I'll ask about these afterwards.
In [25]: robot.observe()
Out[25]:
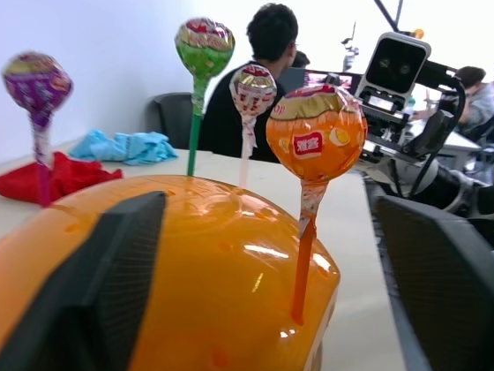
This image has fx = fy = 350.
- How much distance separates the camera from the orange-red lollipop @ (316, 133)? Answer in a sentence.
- From where the picture was taken, the orange-red lollipop @ (316, 133) is about 0.119m away.
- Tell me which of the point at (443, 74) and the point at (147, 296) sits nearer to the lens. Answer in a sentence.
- Between the point at (443, 74) and the point at (147, 296), the one more in the foreground is the point at (147, 296).
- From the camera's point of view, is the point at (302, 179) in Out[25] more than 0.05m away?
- yes
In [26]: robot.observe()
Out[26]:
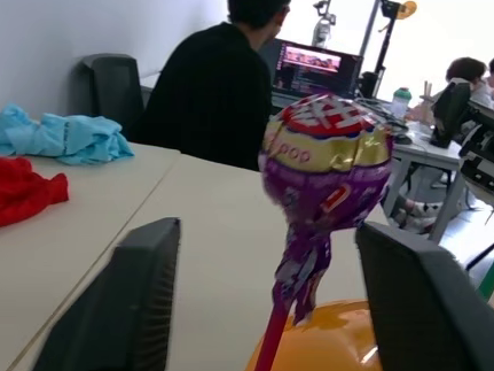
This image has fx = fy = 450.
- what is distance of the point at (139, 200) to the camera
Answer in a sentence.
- Along the camera's viewing axis, the point at (139, 200) is 0.635m out.
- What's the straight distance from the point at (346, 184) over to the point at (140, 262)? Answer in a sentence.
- The point at (346, 184) and the point at (140, 262) are 0.078m apart.
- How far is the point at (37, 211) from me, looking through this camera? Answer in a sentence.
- Relative to the camera, the point at (37, 211) sits at a depth of 0.529m.
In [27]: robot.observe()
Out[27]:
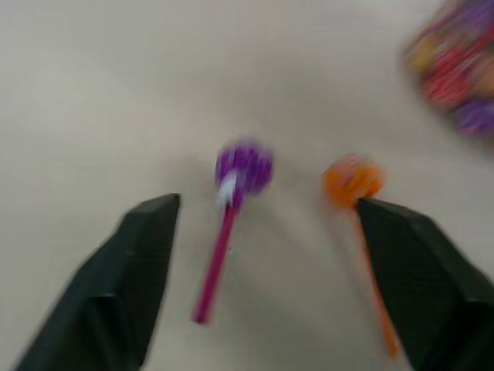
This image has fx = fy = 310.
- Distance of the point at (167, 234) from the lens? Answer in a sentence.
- The camera sees the point at (167, 234) at a depth of 0.089m.
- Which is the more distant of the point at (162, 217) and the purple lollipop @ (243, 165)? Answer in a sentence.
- Ranking the point at (162, 217) and the purple lollipop @ (243, 165) by depth, the farther comes out as the purple lollipop @ (243, 165).
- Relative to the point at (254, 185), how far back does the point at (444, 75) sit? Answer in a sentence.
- The point at (444, 75) sits deeper in the scene than the point at (254, 185), by 0.070m.
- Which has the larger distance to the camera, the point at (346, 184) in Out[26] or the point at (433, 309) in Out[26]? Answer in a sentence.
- Seen from the camera, of the point at (346, 184) in Out[26] and the point at (433, 309) in Out[26] the further one is the point at (346, 184) in Out[26].
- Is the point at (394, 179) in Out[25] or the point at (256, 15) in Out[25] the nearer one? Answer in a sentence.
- Depth-wise, of the point at (394, 179) in Out[25] and the point at (256, 15) in Out[25], the nearer is the point at (394, 179) in Out[25].
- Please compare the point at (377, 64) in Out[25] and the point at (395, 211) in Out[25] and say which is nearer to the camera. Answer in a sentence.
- Of the point at (395, 211) in Out[25] and the point at (377, 64) in Out[25], the one nearer the lens is the point at (395, 211) in Out[25].
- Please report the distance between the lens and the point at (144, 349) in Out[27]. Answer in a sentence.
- From where the picture was taken, the point at (144, 349) in Out[27] is about 0.070m away.
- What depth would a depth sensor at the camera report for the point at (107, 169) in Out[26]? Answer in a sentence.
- The point at (107, 169) in Out[26] sits 0.709m from the camera.
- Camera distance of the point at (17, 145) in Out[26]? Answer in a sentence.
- Looking through the camera, the point at (17, 145) in Out[26] is about 0.703m away.
